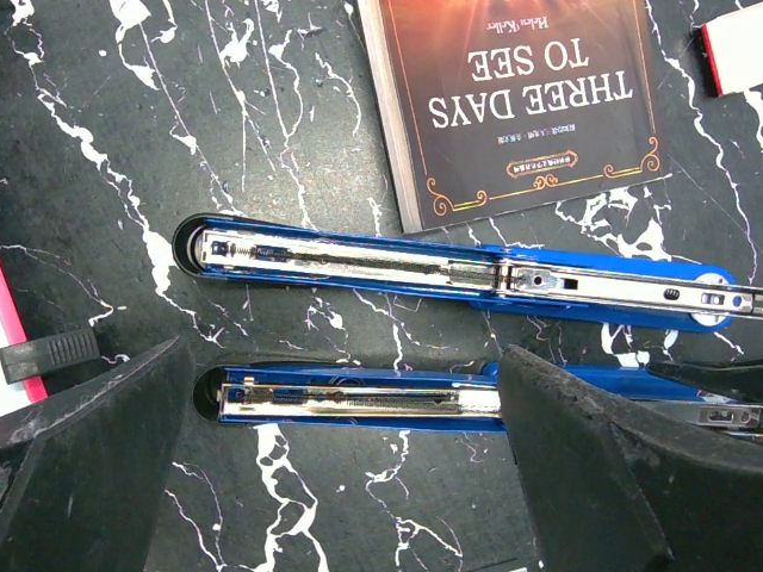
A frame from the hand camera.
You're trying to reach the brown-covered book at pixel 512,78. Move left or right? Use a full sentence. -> Horizontally, the brown-covered book at pixel 512,78 is offset from the gripper to the right.
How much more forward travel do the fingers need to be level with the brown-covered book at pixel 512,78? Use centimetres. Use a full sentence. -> Looking down the gripper's axis, the fingertips are behind the brown-covered book at pixel 512,78 by 15.0 centimetres.
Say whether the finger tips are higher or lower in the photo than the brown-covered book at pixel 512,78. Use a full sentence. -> In the photo, the finger tips appear lower than the brown-covered book at pixel 512,78.
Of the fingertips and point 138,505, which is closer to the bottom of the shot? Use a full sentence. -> Point 138,505 is nearer the bottom of the shot than the fingertips.
